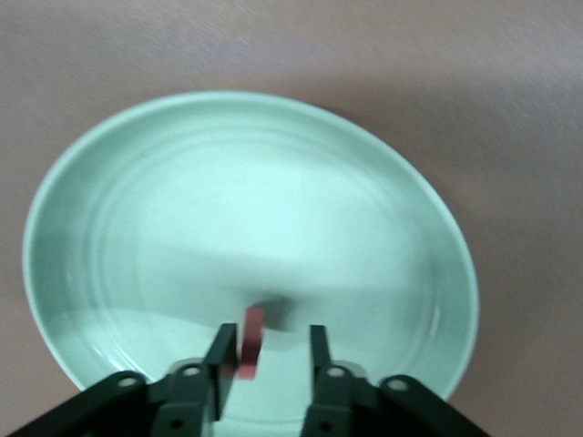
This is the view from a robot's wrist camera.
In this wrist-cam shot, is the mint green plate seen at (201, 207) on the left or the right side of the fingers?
Left
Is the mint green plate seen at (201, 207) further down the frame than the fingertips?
No
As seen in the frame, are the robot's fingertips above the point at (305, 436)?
Yes
